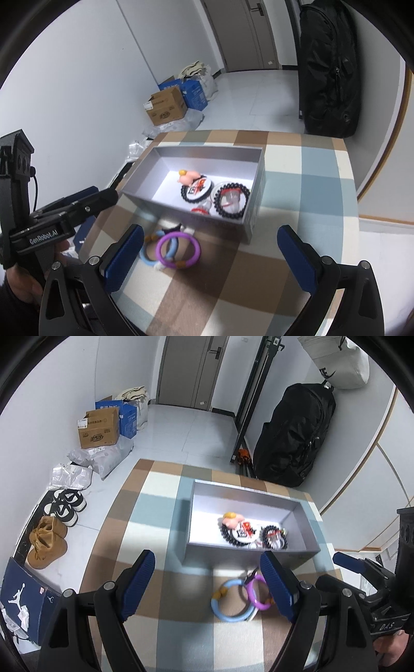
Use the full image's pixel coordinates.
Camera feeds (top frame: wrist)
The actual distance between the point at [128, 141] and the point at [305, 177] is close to 116 centimeters.
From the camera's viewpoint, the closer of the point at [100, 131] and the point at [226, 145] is the point at [226, 145].
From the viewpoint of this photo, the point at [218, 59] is 194 centimeters away.
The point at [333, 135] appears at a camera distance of 34 centimeters.
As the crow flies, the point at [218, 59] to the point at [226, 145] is 242 centimeters.
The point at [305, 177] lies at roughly 20 centimeters from the camera.
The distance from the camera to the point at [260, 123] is 101 centimeters.
